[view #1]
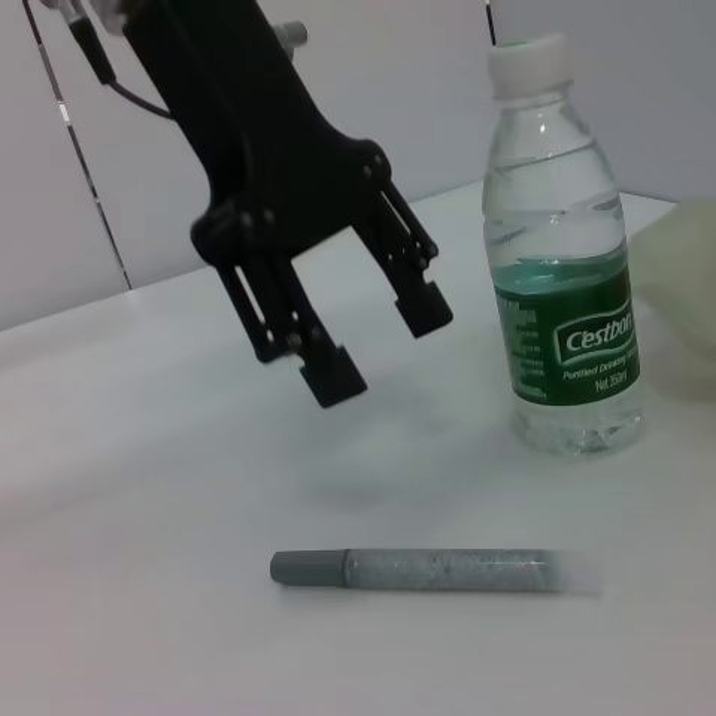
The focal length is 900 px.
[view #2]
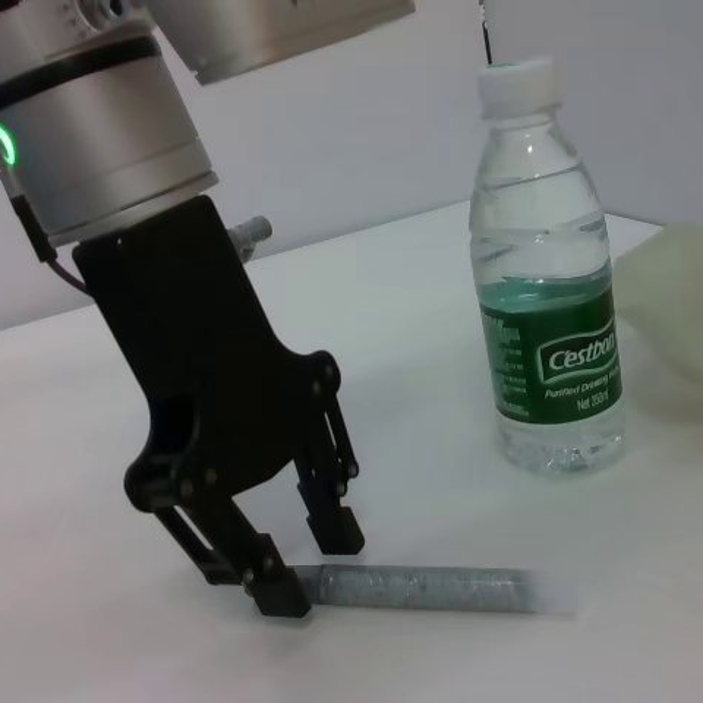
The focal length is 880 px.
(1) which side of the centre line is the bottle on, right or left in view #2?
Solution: right
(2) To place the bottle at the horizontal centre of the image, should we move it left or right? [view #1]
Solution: left
